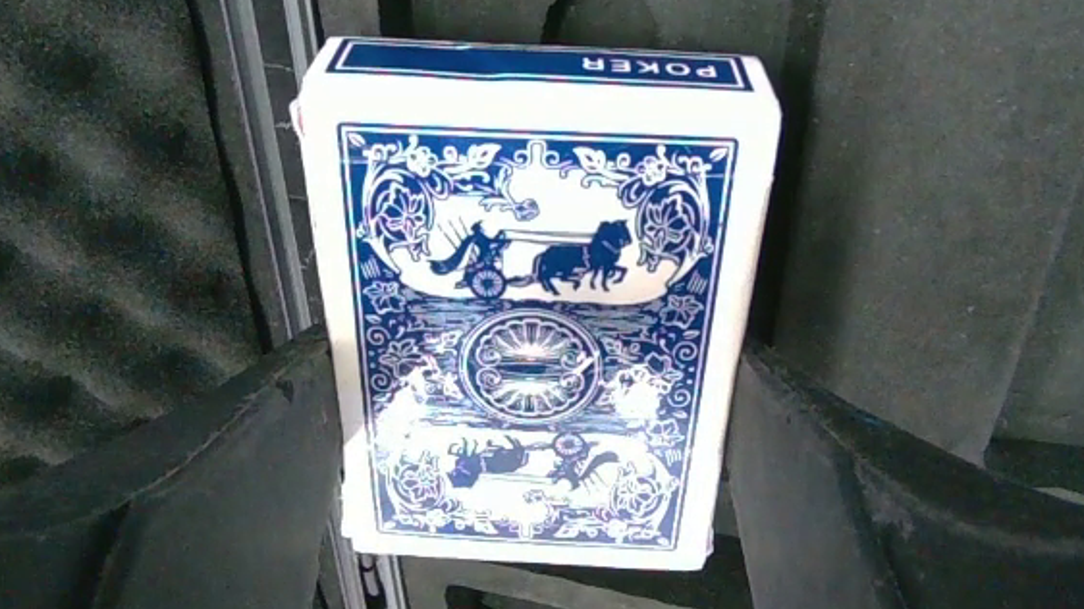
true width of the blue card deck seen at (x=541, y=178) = 6 cm.
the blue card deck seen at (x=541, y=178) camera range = 11 cm.
